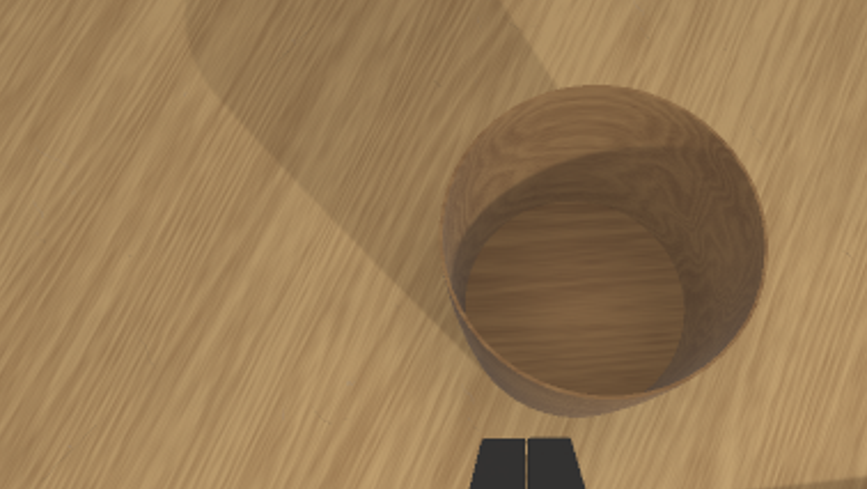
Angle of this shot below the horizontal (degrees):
71
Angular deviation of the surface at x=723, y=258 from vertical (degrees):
5
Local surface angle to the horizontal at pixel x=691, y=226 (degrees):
85
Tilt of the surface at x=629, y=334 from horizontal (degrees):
0
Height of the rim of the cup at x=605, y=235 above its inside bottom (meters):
0.076
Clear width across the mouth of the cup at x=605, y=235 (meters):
0.092
